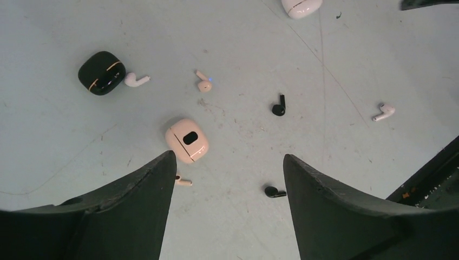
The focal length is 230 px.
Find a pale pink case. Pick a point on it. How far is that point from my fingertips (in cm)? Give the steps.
Where the fingertips would meet: pixel (227, 158), depth: about 14.9 cm
Pale pink case: pixel (187, 141), depth: about 28.7 cm
Forward = object depth - fingertip depth = 28.7 - 14.9 = 13.8 cm
Right of the fingertips: about -5.2 cm
Down from the fingertips: about -0.5 cm
Total distance = sqrt(forward^2 + right^2 + down^2) = sqrt(13.8^2 + (-5.2)^2 + (-0.5)^2) = 14.8 cm
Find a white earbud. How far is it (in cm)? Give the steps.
Position in the image: (131, 81)
Opposite edges: (125, 78), (145, 82)
Size in pixels = sqrt((145 - 125)^2 + (82 - 78)^2) = 20 px
True size: about 2.5 cm
Depth = focal length * true size / size in pixels = 230 * 2.5 / 20 = 28.8 cm
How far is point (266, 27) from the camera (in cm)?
32.9
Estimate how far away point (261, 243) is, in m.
0.31
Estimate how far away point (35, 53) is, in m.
0.30
